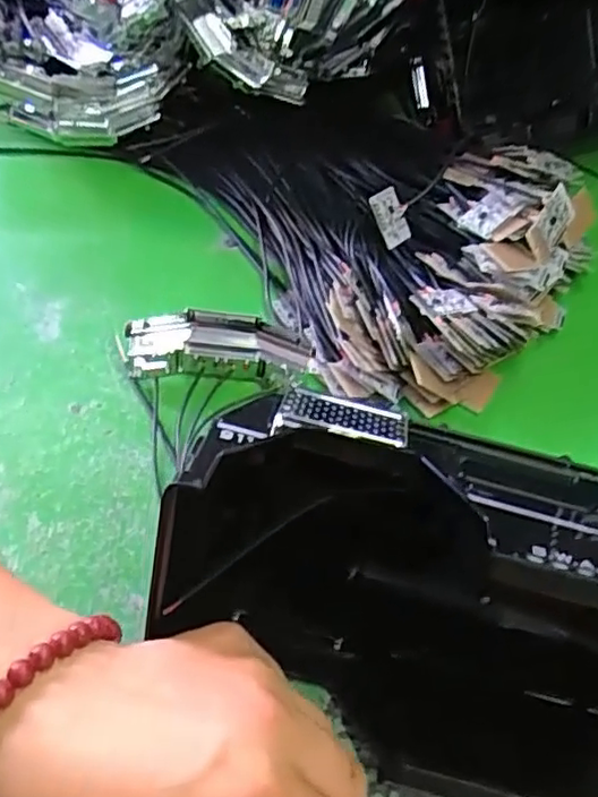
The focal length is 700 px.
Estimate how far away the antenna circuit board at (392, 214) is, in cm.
42.3
